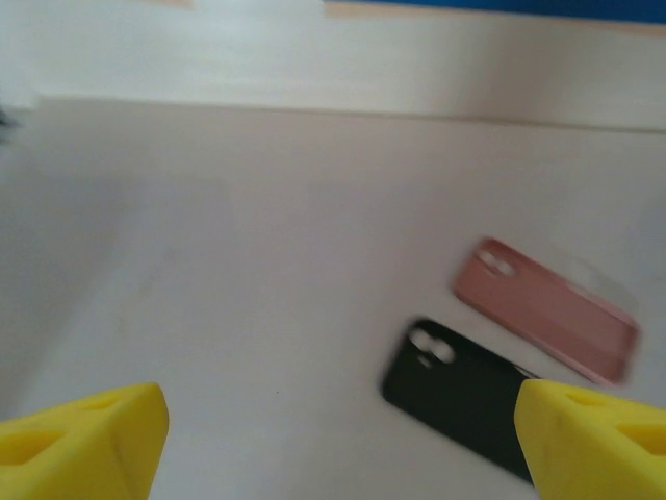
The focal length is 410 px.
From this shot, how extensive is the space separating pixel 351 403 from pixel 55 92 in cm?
49.2

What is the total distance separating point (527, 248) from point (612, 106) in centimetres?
26.4

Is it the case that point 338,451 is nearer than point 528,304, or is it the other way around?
point 338,451

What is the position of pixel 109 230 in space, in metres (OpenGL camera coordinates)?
(-0.203, 0.017, -0.369)

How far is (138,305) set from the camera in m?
0.327

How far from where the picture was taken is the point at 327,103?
0.499 m

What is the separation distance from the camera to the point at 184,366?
0.300 meters

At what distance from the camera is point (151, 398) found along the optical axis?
0.087 metres

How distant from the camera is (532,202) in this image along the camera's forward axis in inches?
17.15

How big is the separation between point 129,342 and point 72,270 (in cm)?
9.1

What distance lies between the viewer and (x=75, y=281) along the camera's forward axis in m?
0.335

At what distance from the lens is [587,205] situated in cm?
44.0

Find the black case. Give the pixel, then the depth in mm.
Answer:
(463,401), 298 mm

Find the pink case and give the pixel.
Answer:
[546,323]

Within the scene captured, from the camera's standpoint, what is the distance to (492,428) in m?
0.288

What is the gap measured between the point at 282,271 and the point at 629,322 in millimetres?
304

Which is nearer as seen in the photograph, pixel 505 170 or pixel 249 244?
pixel 249 244

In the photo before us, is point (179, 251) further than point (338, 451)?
Yes

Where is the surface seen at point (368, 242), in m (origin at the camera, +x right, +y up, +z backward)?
(0.033, 0.007, -0.384)
